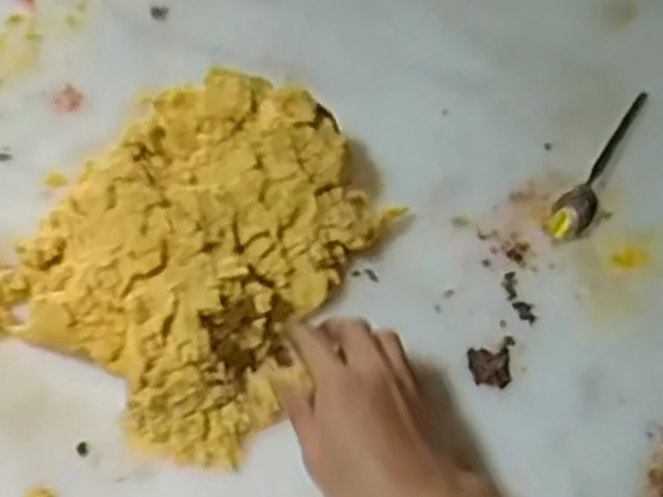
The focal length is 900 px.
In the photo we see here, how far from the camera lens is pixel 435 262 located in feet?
2.014

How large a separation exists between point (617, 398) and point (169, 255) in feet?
0.968

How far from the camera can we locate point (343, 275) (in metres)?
0.593

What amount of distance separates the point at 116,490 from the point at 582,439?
280 mm

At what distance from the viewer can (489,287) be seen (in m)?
0.607

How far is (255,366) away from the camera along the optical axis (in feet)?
1.793

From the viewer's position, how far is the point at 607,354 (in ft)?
1.937

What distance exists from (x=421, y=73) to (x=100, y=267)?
0.340 m

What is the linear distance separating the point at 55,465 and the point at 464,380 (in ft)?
0.815

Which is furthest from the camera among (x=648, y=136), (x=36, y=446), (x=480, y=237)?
(x=648, y=136)

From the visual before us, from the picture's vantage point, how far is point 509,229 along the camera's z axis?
0.655 m

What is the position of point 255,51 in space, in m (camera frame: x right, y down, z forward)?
(-0.063, -0.161, 0.735)

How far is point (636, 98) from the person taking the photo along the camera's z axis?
28.70 inches

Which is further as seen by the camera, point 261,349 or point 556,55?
point 556,55

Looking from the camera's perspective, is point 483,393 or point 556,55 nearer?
point 483,393

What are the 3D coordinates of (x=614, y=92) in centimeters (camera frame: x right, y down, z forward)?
(22.9, -12.6, 72.8)

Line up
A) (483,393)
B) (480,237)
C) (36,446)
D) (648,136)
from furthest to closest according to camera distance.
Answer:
(648,136), (480,237), (483,393), (36,446)

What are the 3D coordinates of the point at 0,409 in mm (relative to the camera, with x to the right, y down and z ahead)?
(-192, 93, 519)

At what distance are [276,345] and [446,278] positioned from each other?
12.7cm

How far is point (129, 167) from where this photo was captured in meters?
0.550

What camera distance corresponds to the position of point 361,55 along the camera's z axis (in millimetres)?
748

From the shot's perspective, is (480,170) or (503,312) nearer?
(503,312)

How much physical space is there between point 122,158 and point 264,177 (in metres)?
0.089
